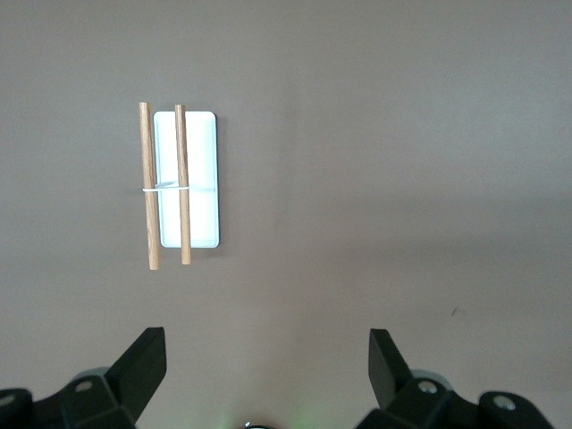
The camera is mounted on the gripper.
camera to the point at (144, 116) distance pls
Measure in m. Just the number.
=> 0.473
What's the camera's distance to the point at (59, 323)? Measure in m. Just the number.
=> 0.669
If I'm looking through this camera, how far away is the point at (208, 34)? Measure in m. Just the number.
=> 0.582
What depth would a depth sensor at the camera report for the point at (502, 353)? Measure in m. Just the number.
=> 0.675
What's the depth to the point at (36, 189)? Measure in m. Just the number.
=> 0.627
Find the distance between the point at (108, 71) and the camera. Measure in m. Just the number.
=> 0.593
